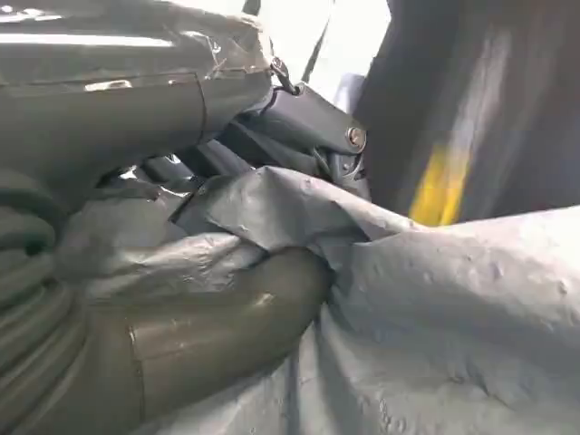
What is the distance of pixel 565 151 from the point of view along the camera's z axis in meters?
0.182

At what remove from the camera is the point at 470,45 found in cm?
20.0

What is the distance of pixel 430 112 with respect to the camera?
0.210m

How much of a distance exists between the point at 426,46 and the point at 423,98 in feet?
0.094

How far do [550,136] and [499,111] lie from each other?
28 millimetres

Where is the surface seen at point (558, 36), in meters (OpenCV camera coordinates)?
(0.135, -0.091, 0.182)

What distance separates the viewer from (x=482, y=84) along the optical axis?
7.79 inches

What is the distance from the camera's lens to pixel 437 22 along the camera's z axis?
0.207 metres

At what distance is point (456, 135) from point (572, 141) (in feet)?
0.184

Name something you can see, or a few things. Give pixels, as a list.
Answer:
- parcel (517, 317)

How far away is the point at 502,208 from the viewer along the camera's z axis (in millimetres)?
196

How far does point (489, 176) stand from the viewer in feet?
0.650

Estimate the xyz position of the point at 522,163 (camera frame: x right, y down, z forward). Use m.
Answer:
(0.121, -0.028, 0.191)

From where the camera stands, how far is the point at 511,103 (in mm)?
192

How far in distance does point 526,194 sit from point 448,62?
83 millimetres
